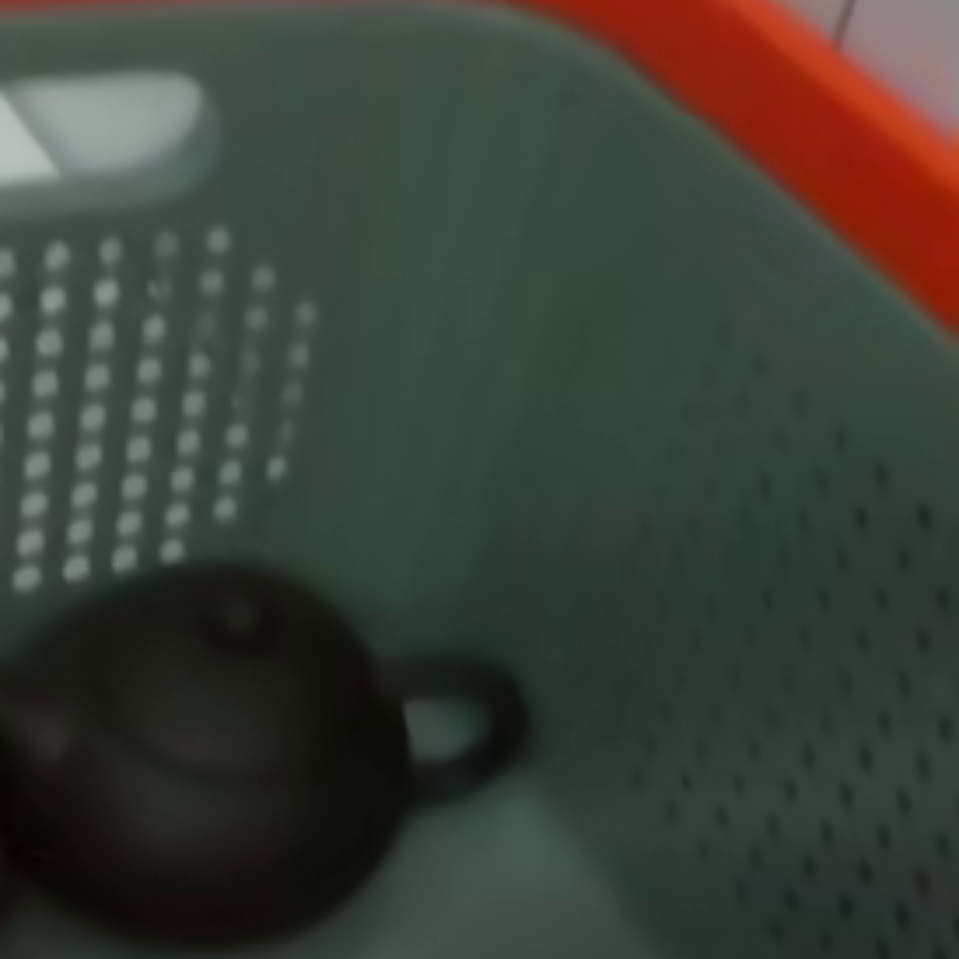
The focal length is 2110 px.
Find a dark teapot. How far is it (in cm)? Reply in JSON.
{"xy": [204, 771], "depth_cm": 37.7}
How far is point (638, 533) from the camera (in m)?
0.398
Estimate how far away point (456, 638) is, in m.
0.454
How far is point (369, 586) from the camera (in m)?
0.451
